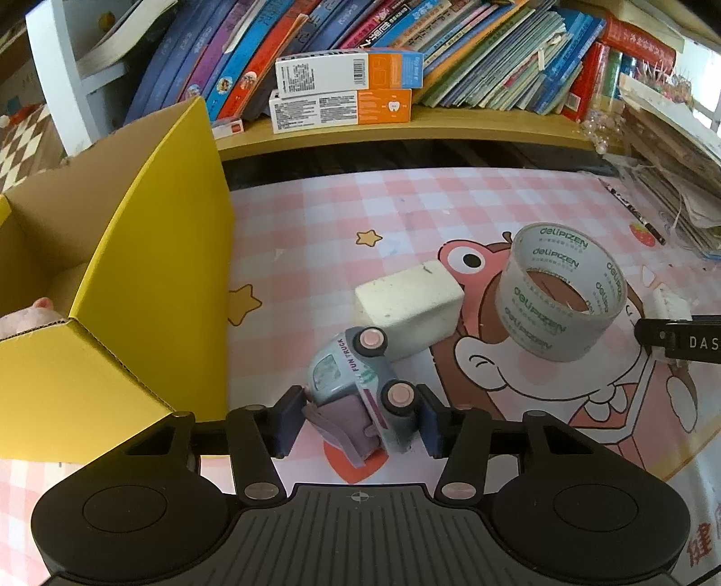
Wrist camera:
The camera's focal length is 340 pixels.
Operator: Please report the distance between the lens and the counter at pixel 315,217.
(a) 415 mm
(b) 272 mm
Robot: (b)
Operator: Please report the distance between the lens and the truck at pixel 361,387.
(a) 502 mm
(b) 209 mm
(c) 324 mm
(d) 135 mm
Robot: (d)
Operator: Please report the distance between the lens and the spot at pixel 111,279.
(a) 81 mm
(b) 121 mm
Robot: (a)
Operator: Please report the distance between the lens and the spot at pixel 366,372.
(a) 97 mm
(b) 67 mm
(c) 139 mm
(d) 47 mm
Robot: (c)
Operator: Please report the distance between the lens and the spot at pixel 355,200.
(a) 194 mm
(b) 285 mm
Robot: (b)
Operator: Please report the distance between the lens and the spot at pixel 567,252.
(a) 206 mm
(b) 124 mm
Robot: (a)
